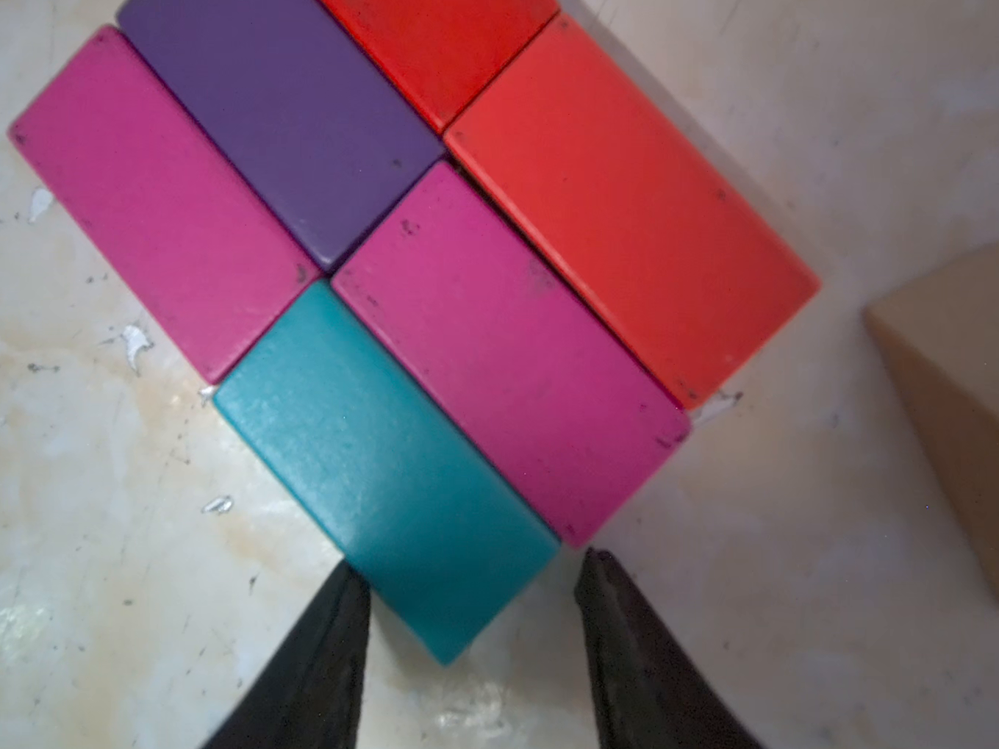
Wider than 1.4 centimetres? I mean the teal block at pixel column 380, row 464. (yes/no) Yes
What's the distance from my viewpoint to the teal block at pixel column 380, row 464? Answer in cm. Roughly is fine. ~9 centimetres
